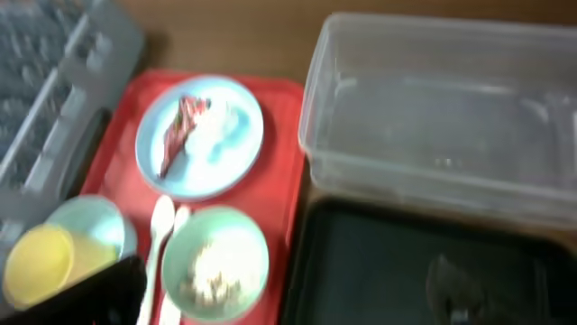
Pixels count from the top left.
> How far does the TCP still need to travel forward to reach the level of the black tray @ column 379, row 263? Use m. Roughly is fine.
0.18 meters from the fingertips.
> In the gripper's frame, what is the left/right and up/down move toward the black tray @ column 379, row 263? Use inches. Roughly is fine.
Shift 4 inches to the right and 7 inches down.
